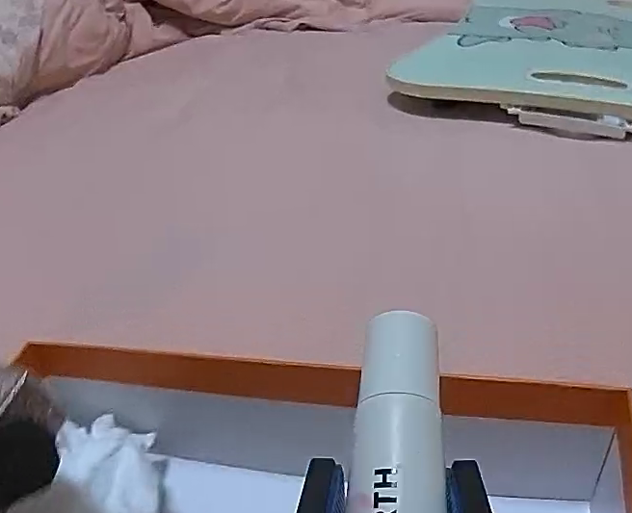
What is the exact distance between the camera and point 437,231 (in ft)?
1.241

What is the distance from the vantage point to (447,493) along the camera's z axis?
0.297 feet

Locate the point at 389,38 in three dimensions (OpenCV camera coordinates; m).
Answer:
(0.102, -0.327, 0.841)

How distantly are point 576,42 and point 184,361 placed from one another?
619mm

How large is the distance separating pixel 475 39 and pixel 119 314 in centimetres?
51.6

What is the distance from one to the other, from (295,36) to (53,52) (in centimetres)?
40.9

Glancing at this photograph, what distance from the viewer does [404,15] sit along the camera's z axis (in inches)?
36.41

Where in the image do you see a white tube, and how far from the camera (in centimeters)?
[397, 512], 8.5 centimeters

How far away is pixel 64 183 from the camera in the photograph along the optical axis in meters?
0.563

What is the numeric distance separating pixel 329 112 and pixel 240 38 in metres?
0.478

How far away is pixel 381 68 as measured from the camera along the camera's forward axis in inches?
27.89

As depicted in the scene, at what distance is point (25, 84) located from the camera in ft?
2.810

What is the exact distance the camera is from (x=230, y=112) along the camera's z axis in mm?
652

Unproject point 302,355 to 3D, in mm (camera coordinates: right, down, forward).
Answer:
(-7, 50, 301)

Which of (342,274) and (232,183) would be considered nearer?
(342,274)

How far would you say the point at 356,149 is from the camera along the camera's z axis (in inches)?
19.96

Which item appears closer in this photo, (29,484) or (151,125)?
(29,484)

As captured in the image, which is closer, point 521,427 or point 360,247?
point 521,427
